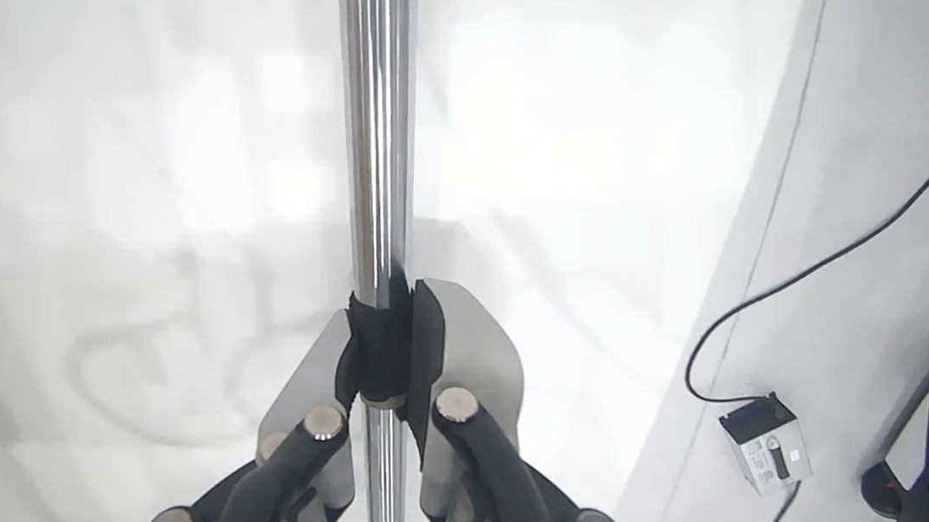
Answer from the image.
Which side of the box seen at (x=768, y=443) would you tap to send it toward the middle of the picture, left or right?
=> right
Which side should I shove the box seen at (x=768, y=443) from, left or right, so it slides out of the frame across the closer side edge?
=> left
